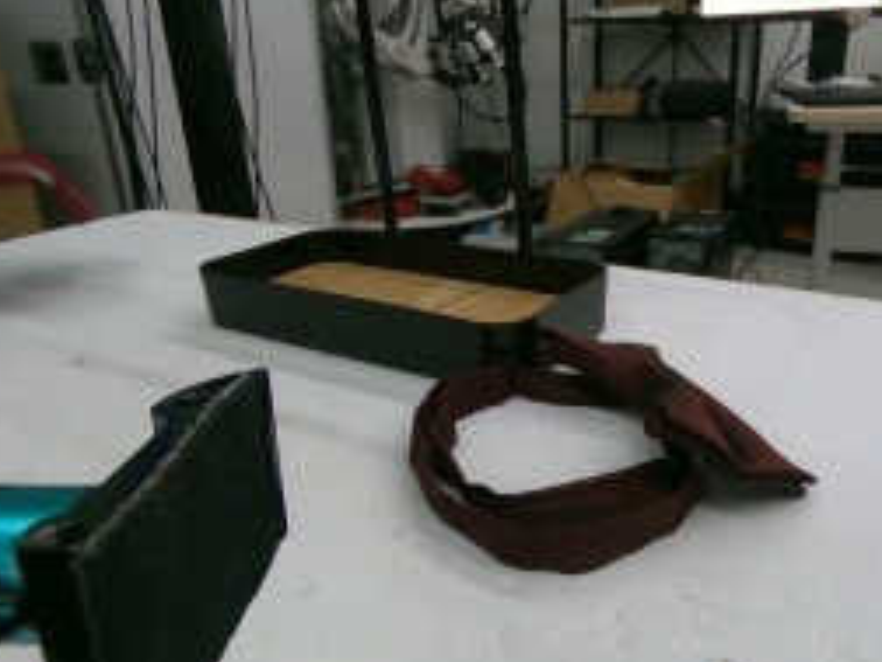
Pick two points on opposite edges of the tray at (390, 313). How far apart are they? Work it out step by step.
Real size ≈ 19.9 cm
Opposite edges: (203, 278), (598, 330)
Size in pixels = √((598 − 203)² + (330 − 278)²) = 398 px
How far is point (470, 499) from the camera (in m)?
0.223
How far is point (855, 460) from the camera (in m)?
0.256
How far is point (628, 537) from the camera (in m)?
0.212
